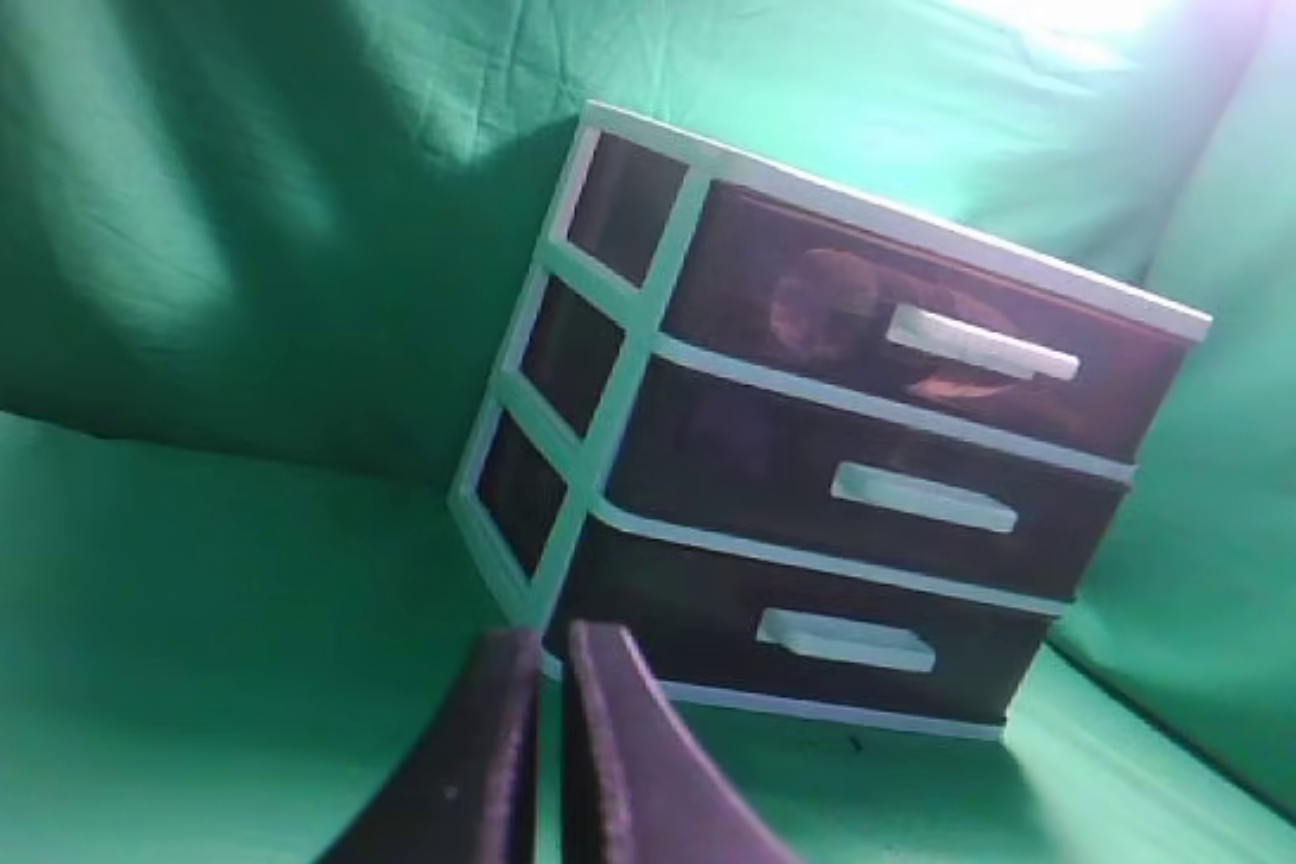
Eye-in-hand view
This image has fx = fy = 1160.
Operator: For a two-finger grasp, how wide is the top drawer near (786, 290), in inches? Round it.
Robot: around 3 inches
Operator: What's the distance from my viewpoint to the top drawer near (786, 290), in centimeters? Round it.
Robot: around 58 centimeters
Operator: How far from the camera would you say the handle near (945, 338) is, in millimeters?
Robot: around 599 millimeters
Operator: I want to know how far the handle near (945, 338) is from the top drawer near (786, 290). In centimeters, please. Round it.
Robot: around 9 centimeters
